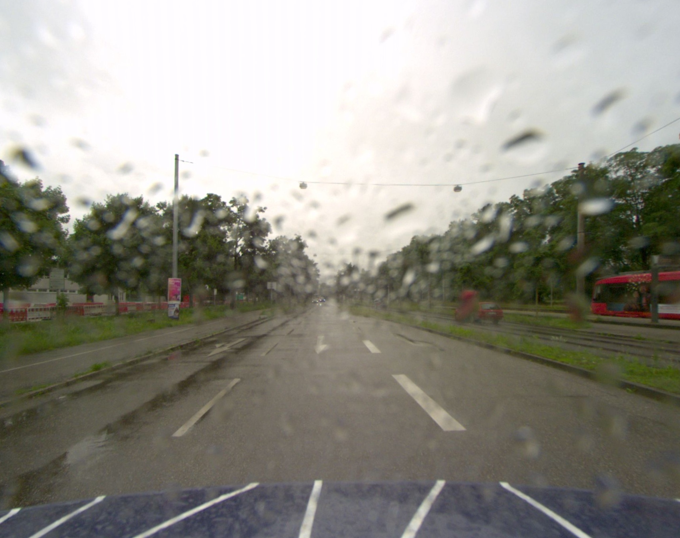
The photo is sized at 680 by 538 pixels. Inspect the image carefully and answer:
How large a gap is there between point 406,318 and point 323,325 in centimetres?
511

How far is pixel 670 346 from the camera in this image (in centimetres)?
1416

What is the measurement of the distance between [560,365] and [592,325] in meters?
14.7

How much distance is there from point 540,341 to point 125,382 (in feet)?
33.5

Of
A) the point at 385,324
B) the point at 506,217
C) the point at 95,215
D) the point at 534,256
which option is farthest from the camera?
the point at 506,217

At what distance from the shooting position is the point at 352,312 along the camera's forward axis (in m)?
33.9

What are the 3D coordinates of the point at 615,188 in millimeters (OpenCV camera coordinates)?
(29789, -8500, 42285)

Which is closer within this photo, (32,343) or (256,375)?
(256,375)

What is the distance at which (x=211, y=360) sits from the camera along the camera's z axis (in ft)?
33.0

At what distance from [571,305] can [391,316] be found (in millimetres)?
28070

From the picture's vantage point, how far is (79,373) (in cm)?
790

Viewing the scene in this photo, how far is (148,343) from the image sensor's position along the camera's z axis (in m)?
13.1

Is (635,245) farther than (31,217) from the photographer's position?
Yes

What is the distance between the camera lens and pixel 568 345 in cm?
914

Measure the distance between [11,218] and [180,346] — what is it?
20.0 ft

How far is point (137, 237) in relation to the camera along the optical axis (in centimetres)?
2739

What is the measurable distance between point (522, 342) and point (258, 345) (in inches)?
339

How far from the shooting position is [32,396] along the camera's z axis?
584cm

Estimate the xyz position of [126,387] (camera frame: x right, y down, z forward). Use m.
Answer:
(-4.35, 2.40, 6.93)

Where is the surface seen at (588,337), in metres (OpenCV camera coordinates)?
(12.79, 3.61, 19.31)

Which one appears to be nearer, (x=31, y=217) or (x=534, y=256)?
(x=31, y=217)

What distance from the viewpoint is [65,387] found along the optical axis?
6.62 meters

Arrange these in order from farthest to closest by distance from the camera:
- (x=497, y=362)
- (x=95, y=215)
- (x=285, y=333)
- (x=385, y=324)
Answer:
(x=95, y=215) > (x=385, y=324) > (x=285, y=333) > (x=497, y=362)
